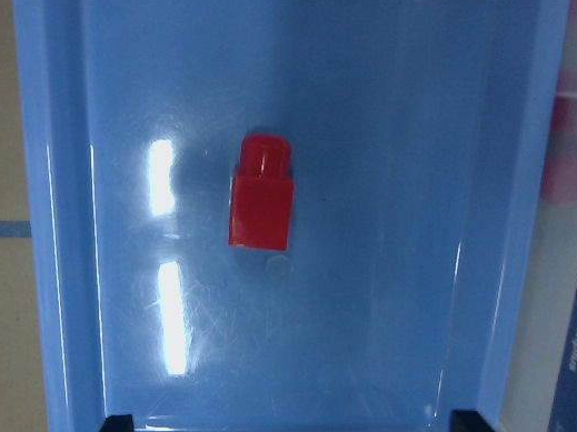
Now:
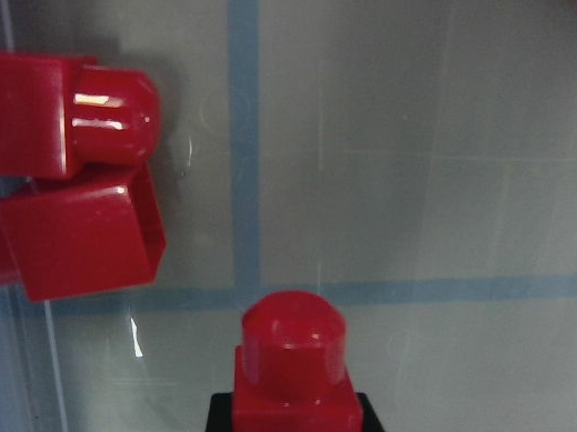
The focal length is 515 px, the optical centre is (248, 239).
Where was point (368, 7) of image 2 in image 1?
out of view
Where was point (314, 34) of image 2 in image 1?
out of view
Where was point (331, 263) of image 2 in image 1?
out of view
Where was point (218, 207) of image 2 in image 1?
out of view
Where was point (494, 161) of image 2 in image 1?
out of view
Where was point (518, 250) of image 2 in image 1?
out of view
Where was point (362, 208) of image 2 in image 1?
out of view
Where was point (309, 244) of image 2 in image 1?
out of view
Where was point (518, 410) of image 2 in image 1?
out of view
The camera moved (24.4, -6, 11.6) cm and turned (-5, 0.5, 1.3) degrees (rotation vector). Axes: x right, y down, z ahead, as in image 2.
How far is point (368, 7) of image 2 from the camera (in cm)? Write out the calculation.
Match in image 1: out of view, so can't triangulate
Depth by eye ≈ 16.0 cm
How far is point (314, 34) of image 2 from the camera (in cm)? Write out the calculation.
Match in image 1: out of view, so can't triangulate
Depth by eye ≈ 16.2 cm
